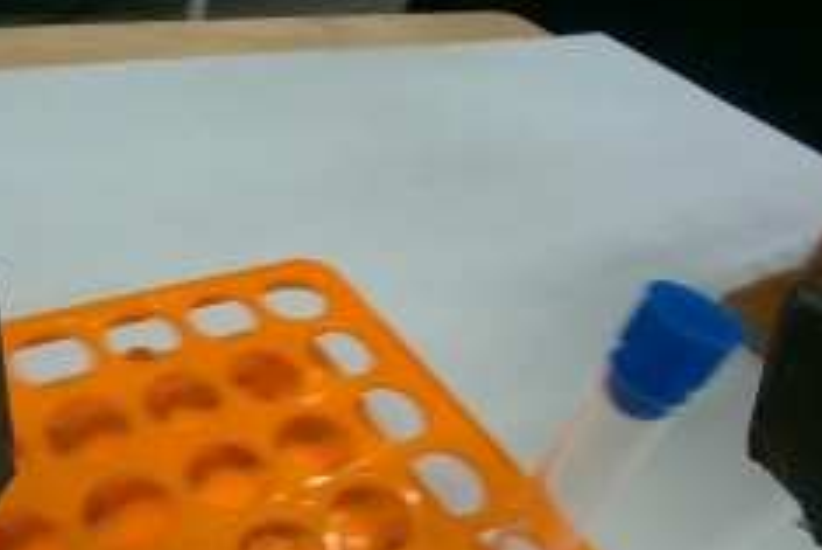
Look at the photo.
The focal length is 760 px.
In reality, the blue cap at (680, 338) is 0.5 inches wide.
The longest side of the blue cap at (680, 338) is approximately 0.9 inches.
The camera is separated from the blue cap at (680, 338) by 4.5 inches.
